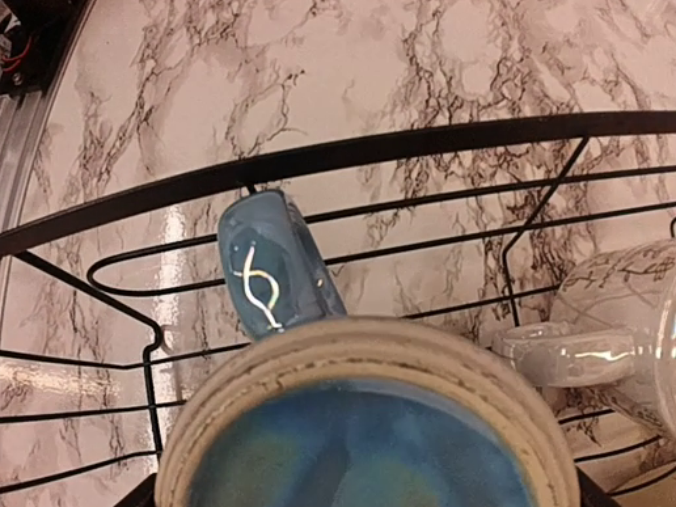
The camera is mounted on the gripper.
The camera depth at the spot at pixel x=97, y=419 is twenty-six centimetres.
Along the camera's viewing axis, the spot at pixel x=237, y=284 is ten centimetres out.
A straight line from the spot at pixel x=63, y=457 to the spot at pixel x=97, y=419 would be four centimetres long.
From where the picture was taken, the spot at pixel x=615, y=321 is about fifteen centimetres away.
Measured from the camera, the spot at pixel x=266, y=228 is ten centimetres away.
The distance between the camera and the spot at pixel x=63, y=457 comes out to twenty-five centimetres.
As far as I can tell, the spot at pixel x=387, y=77 is thirty-two centimetres from the camera.
